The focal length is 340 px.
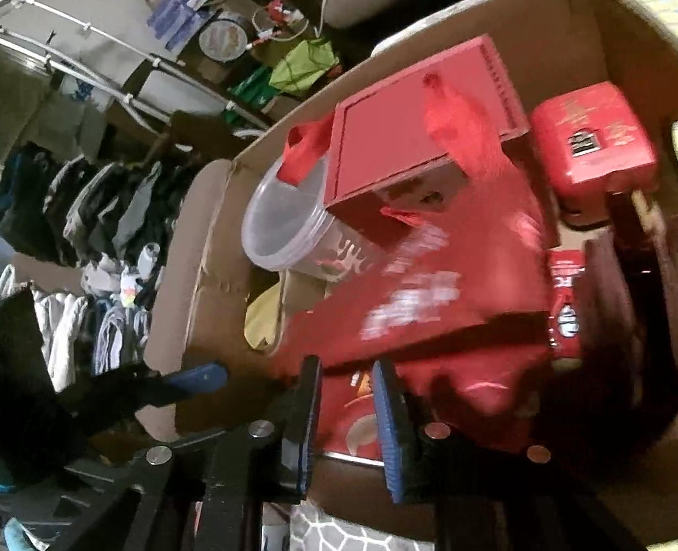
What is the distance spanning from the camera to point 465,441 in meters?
0.074

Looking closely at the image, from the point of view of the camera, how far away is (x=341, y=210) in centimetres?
19.7

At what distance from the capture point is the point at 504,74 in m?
0.139

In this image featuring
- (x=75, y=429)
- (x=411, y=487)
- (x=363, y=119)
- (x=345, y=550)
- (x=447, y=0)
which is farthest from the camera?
(x=447, y=0)

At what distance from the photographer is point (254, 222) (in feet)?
0.961

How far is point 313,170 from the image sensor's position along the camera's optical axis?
9.24 inches

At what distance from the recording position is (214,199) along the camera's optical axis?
0.776 meters

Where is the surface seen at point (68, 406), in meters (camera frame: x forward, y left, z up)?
(0.149, 0.171, -0.082)

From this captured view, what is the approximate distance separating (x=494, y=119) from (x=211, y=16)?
1631 mm

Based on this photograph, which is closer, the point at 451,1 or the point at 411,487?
the point at 411,487

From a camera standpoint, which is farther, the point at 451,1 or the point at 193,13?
the point at 193,13

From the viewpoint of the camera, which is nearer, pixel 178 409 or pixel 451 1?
pixel 178 409

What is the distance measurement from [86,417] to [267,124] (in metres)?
1.259

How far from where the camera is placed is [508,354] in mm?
152

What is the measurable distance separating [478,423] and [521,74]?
0.718 feet

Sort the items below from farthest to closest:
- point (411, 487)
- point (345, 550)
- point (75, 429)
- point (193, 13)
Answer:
point (193, 13), point (345, 550), point (75, 429), point (411, 487)

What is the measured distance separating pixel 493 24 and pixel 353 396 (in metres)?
0.257

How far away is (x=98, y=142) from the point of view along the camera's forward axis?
0.954 meters

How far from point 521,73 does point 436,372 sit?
0.203 metres

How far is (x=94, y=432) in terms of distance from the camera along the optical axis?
150 millimetres

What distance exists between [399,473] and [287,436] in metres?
0.030

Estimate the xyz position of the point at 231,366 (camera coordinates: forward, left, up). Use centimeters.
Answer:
(26.3, 8.9, -7.5)

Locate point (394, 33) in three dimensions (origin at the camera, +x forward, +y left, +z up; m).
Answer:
(0.857, -0.173, 0.770)
